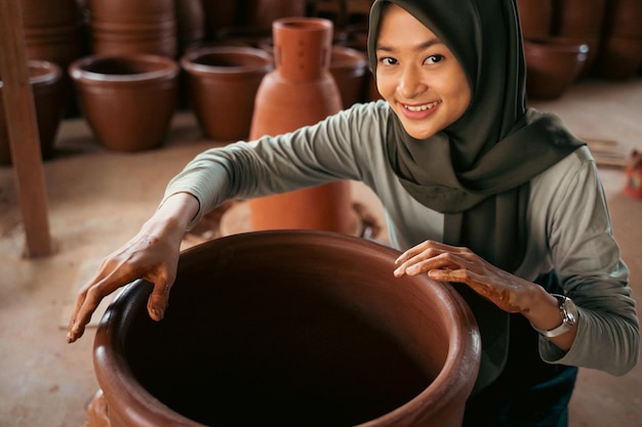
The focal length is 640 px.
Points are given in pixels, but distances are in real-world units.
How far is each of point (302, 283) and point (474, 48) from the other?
0.54m

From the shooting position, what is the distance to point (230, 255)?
116 cm

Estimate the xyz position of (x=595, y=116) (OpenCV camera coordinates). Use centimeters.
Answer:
(189, -67, 438)

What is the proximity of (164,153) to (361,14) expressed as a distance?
7.14 ft

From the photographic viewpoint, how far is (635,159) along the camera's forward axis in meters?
3.20

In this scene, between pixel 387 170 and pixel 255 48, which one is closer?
pixel 387 170

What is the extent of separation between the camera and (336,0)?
4.82 m

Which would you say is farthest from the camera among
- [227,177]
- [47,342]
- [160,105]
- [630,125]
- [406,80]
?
[630,125]

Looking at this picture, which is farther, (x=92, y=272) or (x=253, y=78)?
(x=253, y=78)

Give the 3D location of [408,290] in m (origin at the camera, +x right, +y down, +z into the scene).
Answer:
(0.15, 0.13, 1.12)

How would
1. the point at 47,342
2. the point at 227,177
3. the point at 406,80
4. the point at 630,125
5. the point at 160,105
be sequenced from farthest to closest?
1. the point at 630,125
2. the point at 160,105
3. the point at 47,342
4. the point at 227,177
5. the point at 406,80

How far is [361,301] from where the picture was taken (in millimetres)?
1226

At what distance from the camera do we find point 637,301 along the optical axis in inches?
89.1

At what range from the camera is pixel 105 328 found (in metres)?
0.93

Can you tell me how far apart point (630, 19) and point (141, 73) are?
148 inches

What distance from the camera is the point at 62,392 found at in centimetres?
187

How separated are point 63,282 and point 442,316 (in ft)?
5.92

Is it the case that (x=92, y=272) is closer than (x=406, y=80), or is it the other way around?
(x=406, y=80)

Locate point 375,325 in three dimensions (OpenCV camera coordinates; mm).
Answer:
(106, 217, 1235)

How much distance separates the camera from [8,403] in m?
1.81

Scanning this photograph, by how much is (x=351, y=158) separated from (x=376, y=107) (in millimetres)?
132

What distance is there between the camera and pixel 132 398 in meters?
0.79

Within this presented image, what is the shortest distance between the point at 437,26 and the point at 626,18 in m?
4.65
